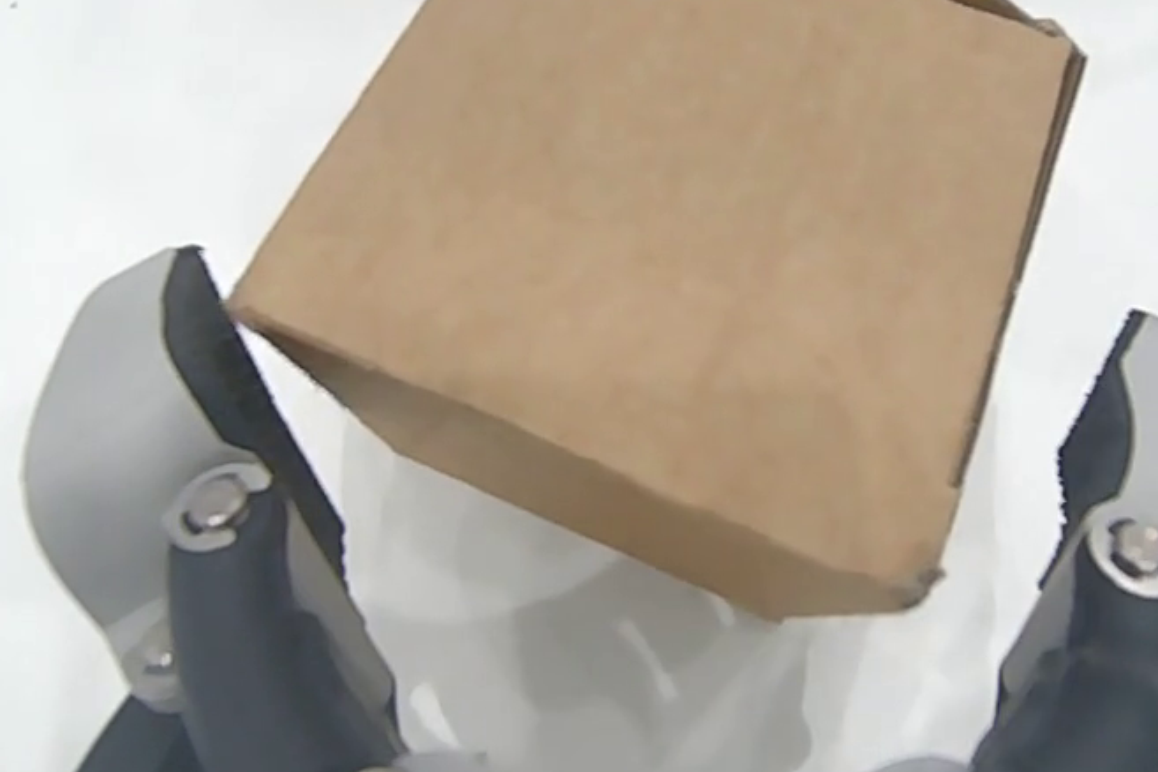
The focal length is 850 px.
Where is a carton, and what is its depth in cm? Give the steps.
Pixel: (667, 251)
Opposite edges: (399, 41), (1008, 318)
Size in pixels = √((1008 − 399)² + (318 − 41)²) = 669 px
Real size ≈ 8.1 cm
Distance = focal length × real size ÷ size in pixels = 850 × 8.1 ÷ 669 = 10.3 cm
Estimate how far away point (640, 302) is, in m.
0.09
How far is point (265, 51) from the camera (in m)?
0.19
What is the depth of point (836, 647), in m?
0.16
